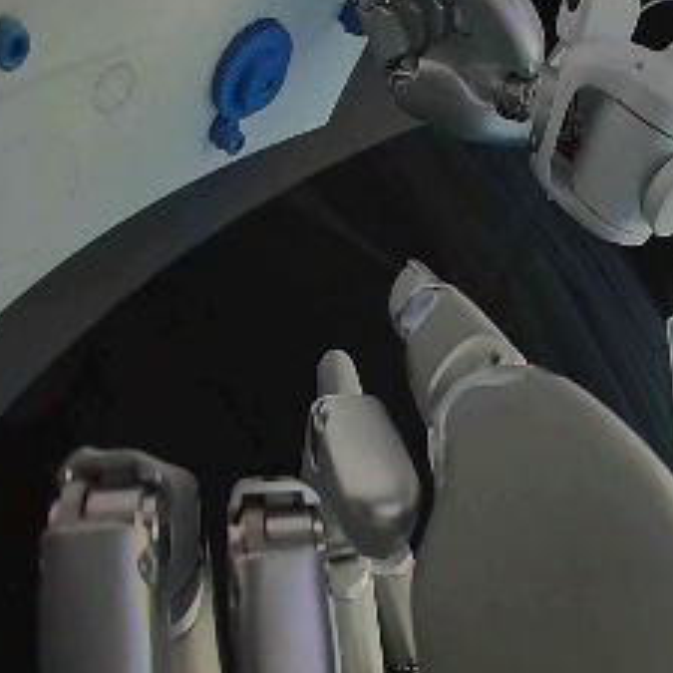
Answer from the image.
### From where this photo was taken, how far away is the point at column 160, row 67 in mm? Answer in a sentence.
Along the camera's viewing axis, the point at column 160, row 67 is 214 millimetres out.

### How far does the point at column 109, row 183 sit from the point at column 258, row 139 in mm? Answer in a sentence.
A string stretched from the point at column 258, row 139 to the point at column 109, row 183 would measure 150 millimetres.

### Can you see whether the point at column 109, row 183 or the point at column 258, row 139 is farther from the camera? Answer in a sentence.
Looking at the point at column 109, row 183 and the point at column 258, row 139, the one further back is the point at column 258, row 139.

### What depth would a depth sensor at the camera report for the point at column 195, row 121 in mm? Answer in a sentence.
The camera sees the point at column 195, row 121 at a depth of 276 millimetres.

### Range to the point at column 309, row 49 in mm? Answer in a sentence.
Relative to the camera, the point at column 309, row 49 sits at a depth of 318 millimetres.

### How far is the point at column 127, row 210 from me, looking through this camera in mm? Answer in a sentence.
In camera coordinates, the point at column 127, row 210 has a depth of 278 millimetres.

